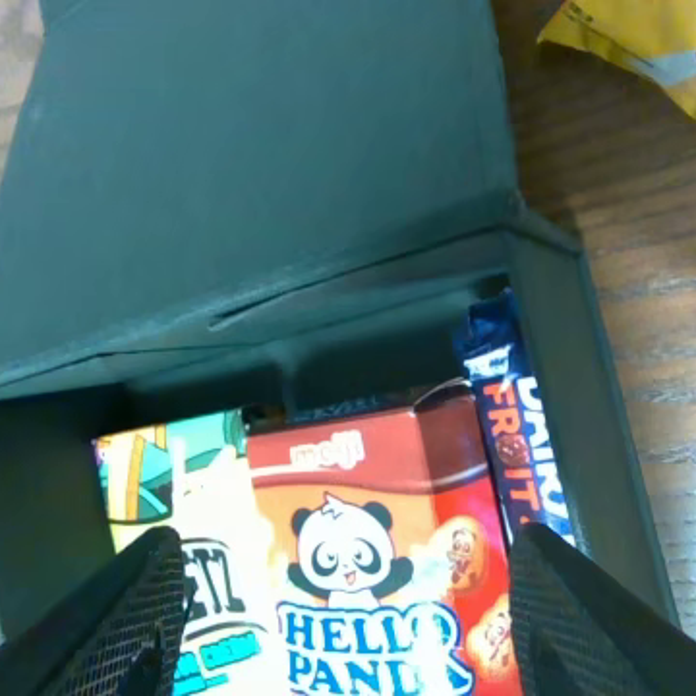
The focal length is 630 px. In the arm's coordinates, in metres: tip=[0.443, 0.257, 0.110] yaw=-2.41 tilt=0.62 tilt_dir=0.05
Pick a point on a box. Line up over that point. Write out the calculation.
Box: pixel (260, 223)
Where the gripper would land: (494, 458)
Error right in the picture ≈ -0.046 m
Error up in the picture ≈ 0.061 m
Picture right, in the arm's axes = (cos(yaw), sin(yaw)) = (cos(-2.41), sin(-2.41)) = (-0.744, -0.668)
Picture up, in the arm's axes = (-sin(yaw), cos(yaw)) = (0.668, -0.744)
Move = error right × picture right + error up × picture up = -0.046 × (-0.744, -0.668) + 0.061 × (0.668, -0.744) = (0.075, -0.015) m
Target = tip + move = (0.443, 0.257) + (0.075, -0.015) = (0.518, 0.242) m
Length of the move = √(0.075² + (-0.015)²) = 0.076 m
Lined up to begin with (within 0.02 m)? 0.076 ≥ 0.02, so no
